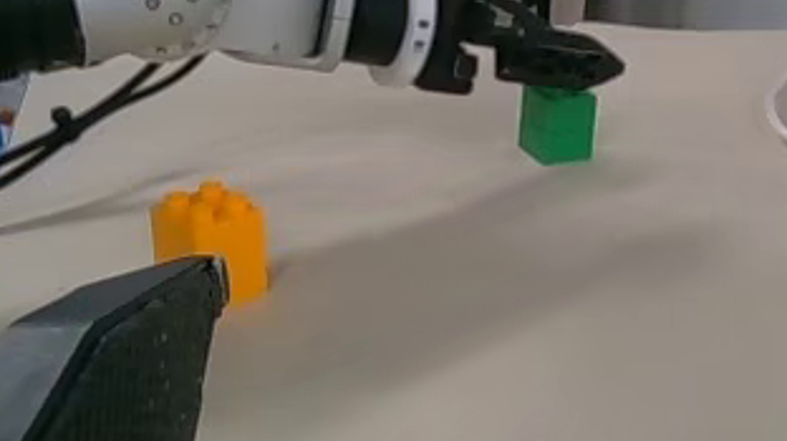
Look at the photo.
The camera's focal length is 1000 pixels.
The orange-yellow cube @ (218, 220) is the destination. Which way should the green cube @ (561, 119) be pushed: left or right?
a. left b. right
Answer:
a.
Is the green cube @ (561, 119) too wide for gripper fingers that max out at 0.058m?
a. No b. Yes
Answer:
a.
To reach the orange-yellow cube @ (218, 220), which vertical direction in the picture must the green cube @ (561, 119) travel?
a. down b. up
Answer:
a.
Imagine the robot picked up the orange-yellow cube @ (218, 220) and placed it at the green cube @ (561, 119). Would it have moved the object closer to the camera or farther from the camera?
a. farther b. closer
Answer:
a.
